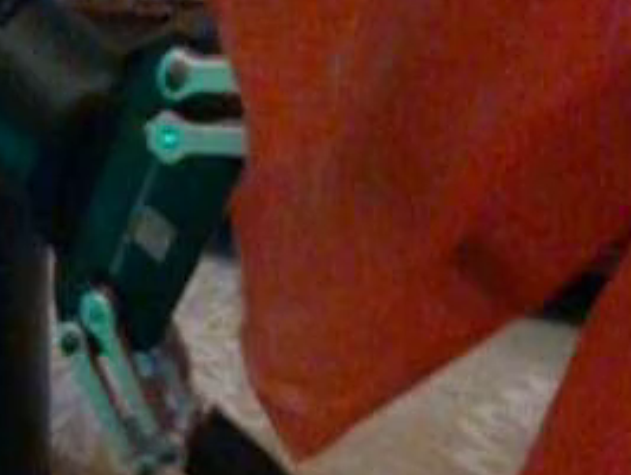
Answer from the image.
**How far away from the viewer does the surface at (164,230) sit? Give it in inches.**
Roughly 8.9 inches

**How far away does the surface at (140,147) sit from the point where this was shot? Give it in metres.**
Roughly 0.215 metres

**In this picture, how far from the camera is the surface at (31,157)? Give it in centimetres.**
Roughly 22.2 centimetres

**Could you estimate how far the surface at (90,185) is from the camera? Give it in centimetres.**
Roughly 22.5 centimetres

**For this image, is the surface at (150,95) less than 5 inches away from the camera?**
No

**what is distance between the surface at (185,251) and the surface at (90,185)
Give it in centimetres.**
Roughly 3.2 centimetres

